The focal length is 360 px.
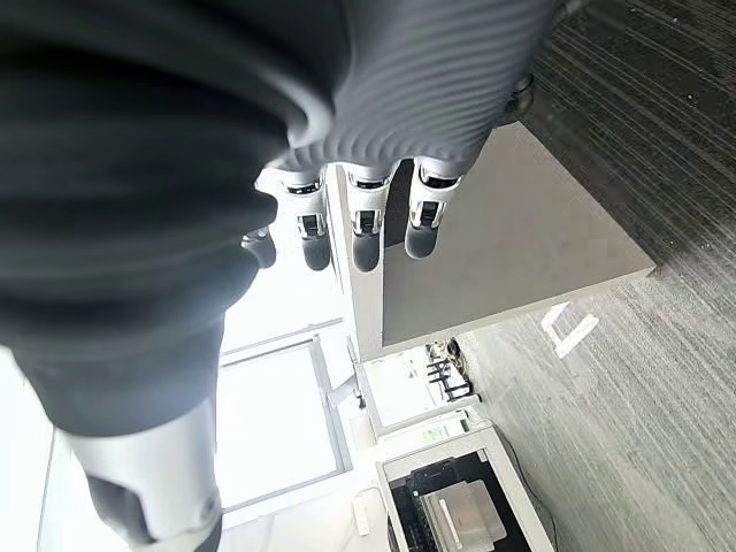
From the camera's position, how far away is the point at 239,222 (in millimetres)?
64

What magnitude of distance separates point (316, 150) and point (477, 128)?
43 mm

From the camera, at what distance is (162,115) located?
0.157 ft

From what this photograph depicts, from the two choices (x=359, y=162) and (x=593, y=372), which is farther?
(x=593, y=372)

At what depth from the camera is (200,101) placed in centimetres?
5.1

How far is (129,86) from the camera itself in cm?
4.5

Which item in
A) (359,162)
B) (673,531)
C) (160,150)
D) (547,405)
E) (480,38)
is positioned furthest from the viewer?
(547,405)

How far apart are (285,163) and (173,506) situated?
0.083 metres

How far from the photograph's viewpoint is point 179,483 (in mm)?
66

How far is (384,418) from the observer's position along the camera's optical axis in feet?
6.870

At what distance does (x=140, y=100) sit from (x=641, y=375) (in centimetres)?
127.9

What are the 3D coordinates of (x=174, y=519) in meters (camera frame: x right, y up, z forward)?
(-0.032, -0.041, 0.067)

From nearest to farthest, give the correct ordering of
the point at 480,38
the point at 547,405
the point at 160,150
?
the point at 160,150, the point at 480,38, the point at 547,405

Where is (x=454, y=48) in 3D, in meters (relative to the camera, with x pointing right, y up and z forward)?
(0.021, 0.048, 0.072)

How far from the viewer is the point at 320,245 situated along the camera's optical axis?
186mm

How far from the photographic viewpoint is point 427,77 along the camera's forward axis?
77mm

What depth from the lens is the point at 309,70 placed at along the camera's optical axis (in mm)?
61

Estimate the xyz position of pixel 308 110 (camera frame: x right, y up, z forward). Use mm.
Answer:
(-8, 34, 68)

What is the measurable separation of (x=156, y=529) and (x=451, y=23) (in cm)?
10.7

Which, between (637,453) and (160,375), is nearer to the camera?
(160,375)

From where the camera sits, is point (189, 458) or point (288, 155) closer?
point (189, 458)

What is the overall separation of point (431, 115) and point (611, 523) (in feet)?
5.554
